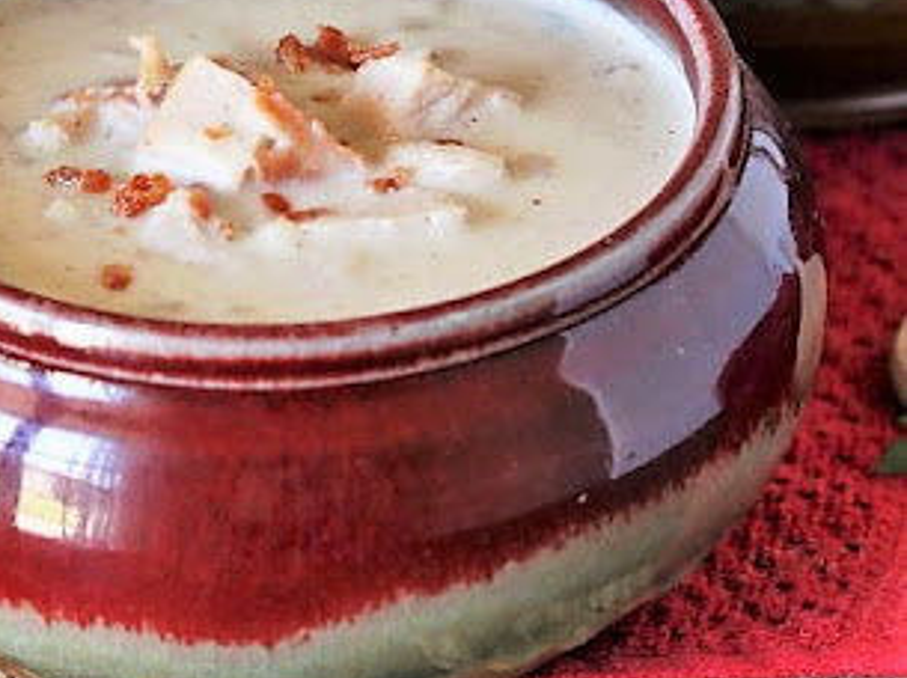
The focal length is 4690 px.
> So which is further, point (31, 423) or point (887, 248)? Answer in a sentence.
The farther one is point (887, 248).
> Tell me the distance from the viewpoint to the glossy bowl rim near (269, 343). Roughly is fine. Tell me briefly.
53 centimeters, roughly.
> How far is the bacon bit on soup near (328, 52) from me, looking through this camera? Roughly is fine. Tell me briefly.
About 60 centimeters from the camera.
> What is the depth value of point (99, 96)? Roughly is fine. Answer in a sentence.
It's roughly 59 centimeters from the lens.
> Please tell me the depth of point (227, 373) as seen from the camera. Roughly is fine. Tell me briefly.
53 centimeters from the camera.
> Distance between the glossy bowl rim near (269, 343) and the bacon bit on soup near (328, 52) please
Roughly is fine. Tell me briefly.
Looks like 8 centimeters.
